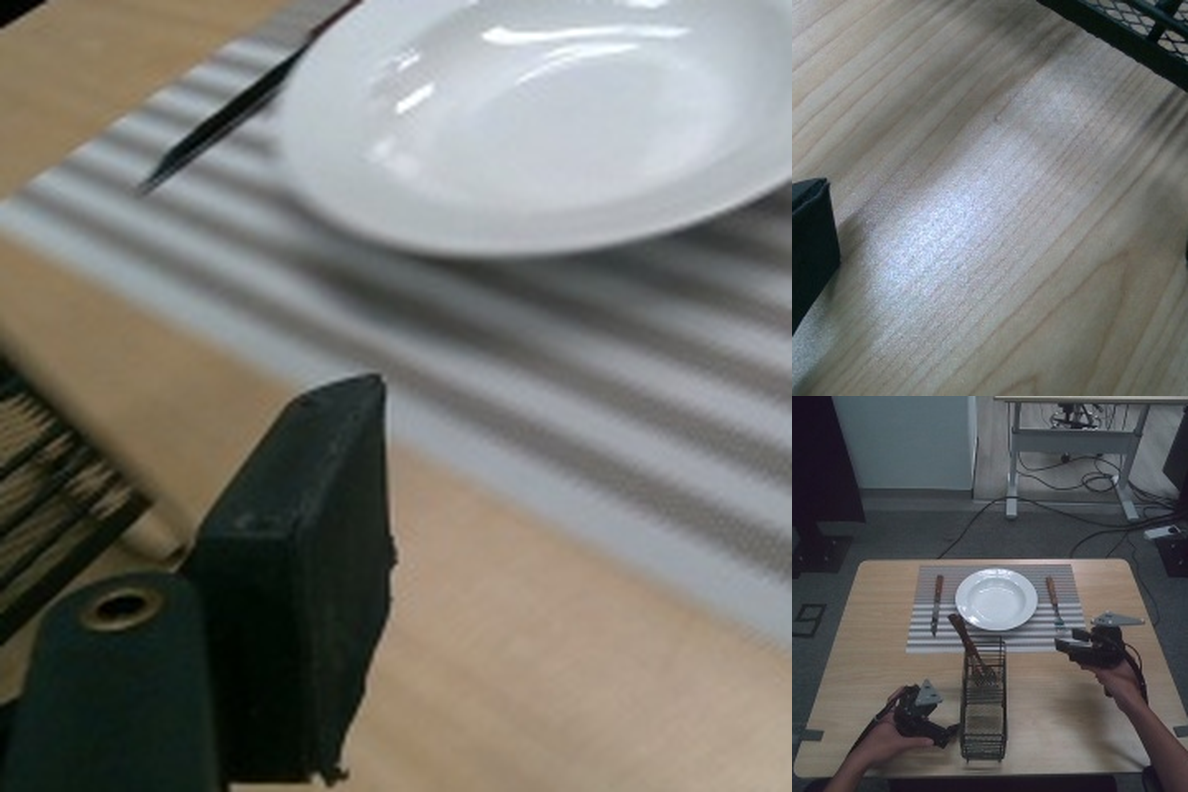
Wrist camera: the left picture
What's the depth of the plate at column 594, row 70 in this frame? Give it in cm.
33 centimetres.
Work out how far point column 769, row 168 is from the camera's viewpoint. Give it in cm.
23 centimetres.
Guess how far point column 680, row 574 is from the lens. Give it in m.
0.20 metres.
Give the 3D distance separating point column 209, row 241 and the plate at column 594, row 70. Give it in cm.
16 centimetres.
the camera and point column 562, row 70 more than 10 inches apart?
Yes.
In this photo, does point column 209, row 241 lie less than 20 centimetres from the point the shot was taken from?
No.
